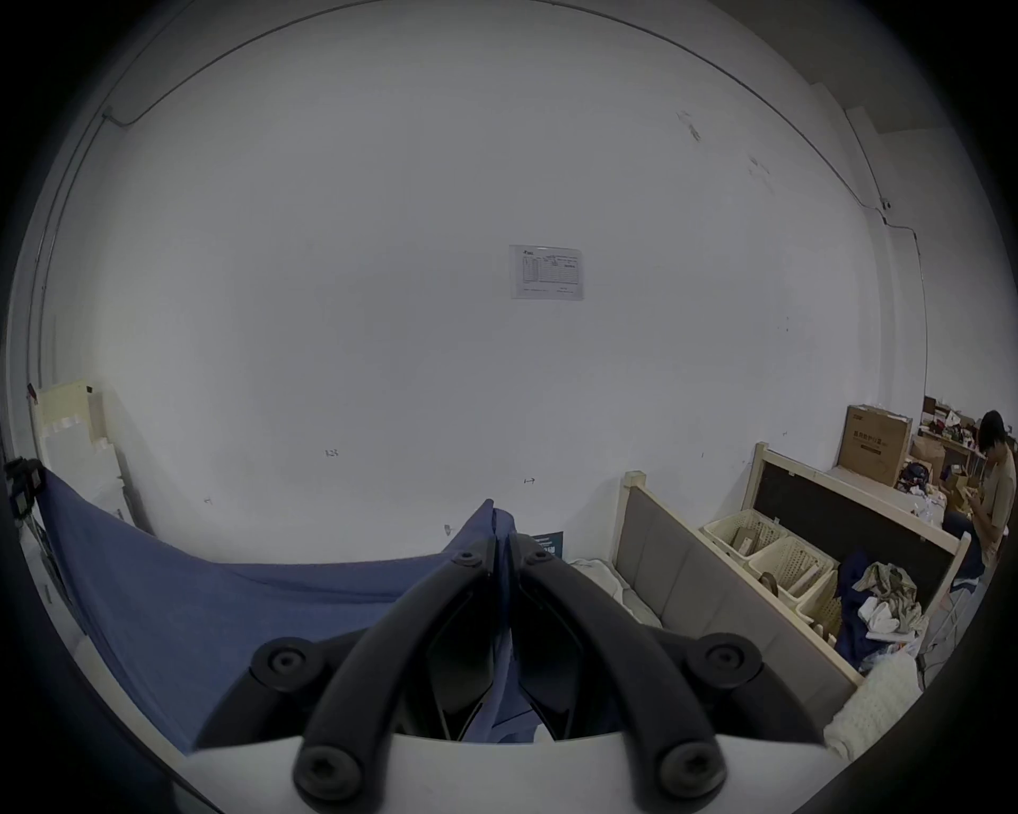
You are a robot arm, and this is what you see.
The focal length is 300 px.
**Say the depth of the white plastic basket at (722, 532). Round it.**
1.17 meters

